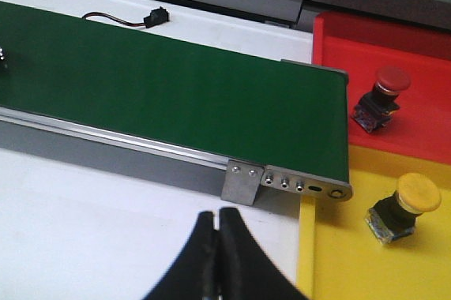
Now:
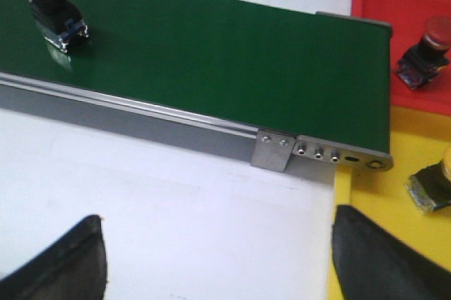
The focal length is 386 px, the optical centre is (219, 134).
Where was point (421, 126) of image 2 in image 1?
[377, 164]
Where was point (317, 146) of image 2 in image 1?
[284, 176]
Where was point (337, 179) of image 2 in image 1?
[302, 212]
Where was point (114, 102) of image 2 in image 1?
[90, 133]
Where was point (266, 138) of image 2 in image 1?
[236, 168]
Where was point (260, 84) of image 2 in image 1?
[230, 120]
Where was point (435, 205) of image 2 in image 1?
[393, 235]
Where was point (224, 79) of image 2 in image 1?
[197, 114]
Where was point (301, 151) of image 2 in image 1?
[268, 180]
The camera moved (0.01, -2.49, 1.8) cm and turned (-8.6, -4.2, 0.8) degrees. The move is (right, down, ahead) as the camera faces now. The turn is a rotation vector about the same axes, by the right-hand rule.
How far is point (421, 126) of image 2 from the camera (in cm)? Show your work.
Same point in image 1: (377, 164)
Lens distortion: small
With the camera's turn undone = (377, 164) rotated by (8.6, 4.2, -0.8) degrees = (411, 103)
Parallax in y = 103 - 126 = -23 px
Pixels from centre = 103 - 134 = -31 px
Depth = (focal length * move down - pixels from centre * move ahead) / parallax = (386 * (-2.49) - (-31) * 1.8) / (-23) = (-961.14 - (-55.8)) / (-23) = -905.34 / (-23) = 39.4 cm
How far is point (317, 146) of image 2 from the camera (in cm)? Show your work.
Same point in image 1: (284, 176)
Lens distortion: small
With the camera's turn undone = (284, 176) rotated by (8.6, 4.2, -0.8) degrees = (313, 117)
Parallax in y = 117 - 146 = -29 px
Pixels from centre = 117 - 134 = -17 px
Depth = (focal length * move down - pixels from centre * move ahead) / parallax = (386 * (-2.49) - (-17) * 1.8) / (-29) = (-961.14 - (-30.6)) / (-29) = -930.54 / (-29) = 32.1 cm
